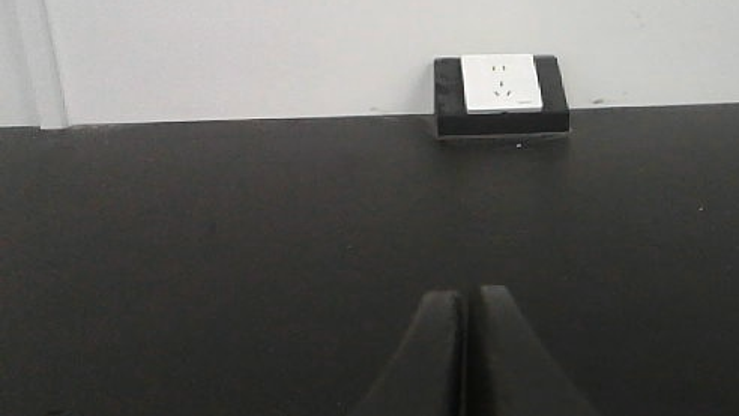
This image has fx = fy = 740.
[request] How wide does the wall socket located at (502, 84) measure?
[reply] Best guess: 8.4 centimeters.
